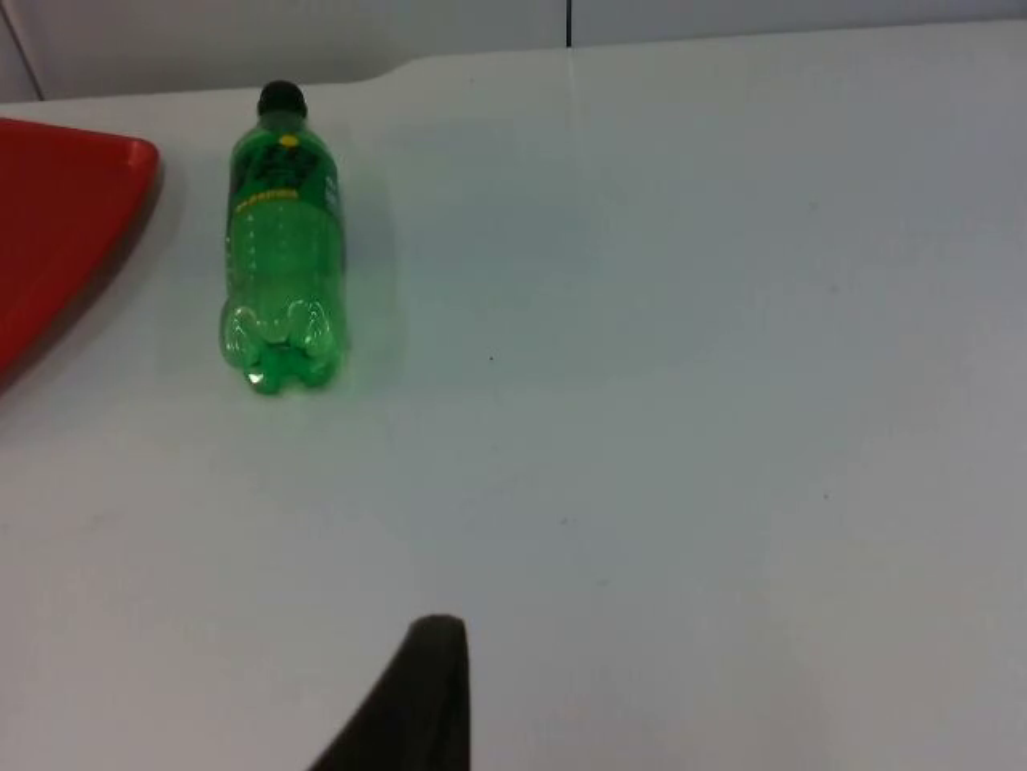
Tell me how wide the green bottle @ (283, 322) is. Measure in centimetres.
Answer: approximately 6.1 cm
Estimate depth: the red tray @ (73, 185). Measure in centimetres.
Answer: approximately 63.4 cm
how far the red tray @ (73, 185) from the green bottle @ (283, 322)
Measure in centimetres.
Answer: approximately 24.3 cm
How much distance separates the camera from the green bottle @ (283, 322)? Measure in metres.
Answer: approximately 0.489 m
